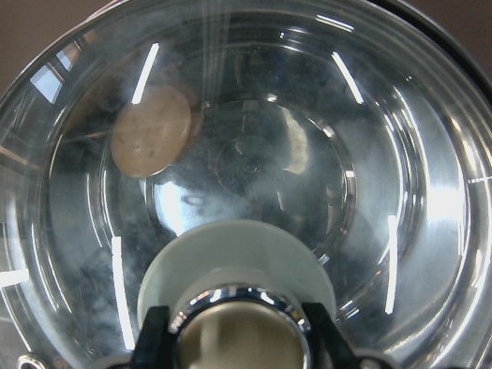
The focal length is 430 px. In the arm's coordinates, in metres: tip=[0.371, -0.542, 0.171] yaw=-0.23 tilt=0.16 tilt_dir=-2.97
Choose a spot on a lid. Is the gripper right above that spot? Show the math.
Lid: at (277, 94)
Spot straight below the gripper: (234, 329)
Gap right in the image ≈ 0.018 m
Gap up in the image ≈ 0.086 m
Image right, in the arm's axes = (cos(yaw), sin(yaw)) = (cos(-0.23), sin(-0.23)) = (0.974, -0.228)
Image up, in the arm's axes = (-sin(yaw), cos(yaw)) = (0.228, 0.974)
Move = gap right × image right + gap up × image up = 0.018 × (0.974, -0.228) + 0.086 × (0.228, 0.974) = (0.037, 0.080) m
Goal = tip + move = (0.371, -0.542) + (0.037, 0.080) = (0.408, -0.462) m
Length of the move = √(0.037² + 0.080²) = 0.088 m
Lined up (within 0.02 m)? 0.088 ≥ 0.02, so no
